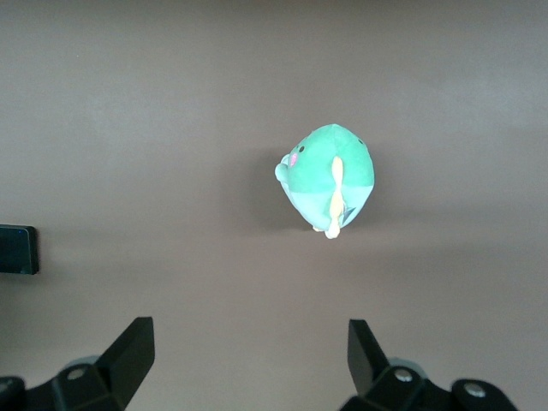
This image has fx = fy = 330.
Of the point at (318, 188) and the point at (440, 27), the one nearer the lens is the point at (318, 188).
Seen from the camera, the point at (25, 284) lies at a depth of 58.6 centimetres.
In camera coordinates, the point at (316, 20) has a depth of 50.2 centimetres.
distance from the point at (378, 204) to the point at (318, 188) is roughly 21.7 centimetres
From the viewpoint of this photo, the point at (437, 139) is 52.7 centimetres away.
